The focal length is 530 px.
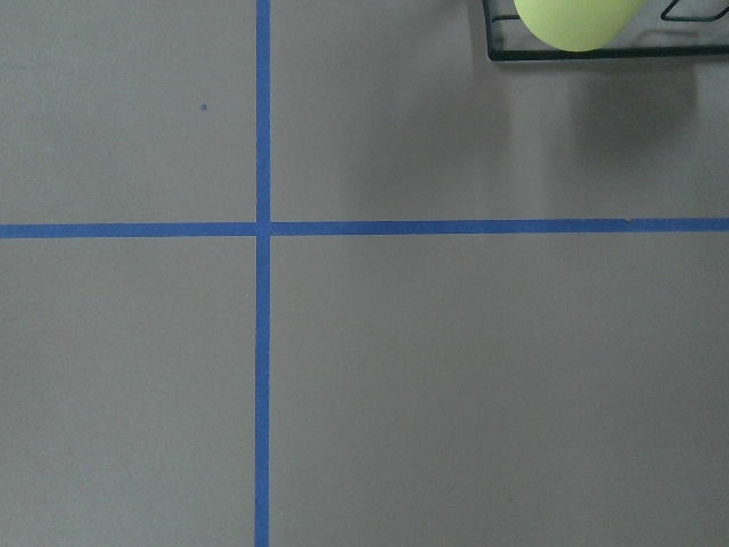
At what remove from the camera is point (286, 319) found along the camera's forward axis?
1.261 ft

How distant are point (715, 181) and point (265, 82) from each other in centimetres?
34.3

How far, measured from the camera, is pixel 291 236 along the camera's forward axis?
0.388 m

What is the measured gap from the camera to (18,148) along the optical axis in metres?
0.390

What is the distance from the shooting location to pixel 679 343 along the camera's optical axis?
0.386 m

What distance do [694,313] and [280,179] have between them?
0.319 meters

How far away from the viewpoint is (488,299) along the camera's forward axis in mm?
386

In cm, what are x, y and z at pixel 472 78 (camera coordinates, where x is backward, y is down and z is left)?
(-39.5, -14.8, -8.0)

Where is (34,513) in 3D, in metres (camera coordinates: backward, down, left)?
(-0.375, 0.170, 0.235)

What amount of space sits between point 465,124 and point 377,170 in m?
0.074

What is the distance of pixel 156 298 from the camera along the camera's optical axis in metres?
0.384

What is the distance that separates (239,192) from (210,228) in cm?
3.4

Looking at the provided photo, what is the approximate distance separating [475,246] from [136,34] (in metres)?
0.299

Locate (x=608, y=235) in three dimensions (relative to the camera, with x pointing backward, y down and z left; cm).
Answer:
(-39.0, -3.0, -18.0)

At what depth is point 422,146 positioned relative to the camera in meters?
0.392

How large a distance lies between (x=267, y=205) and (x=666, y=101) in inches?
12.16

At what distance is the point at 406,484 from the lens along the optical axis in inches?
14.89

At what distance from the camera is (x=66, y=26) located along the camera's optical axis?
1.297 ft
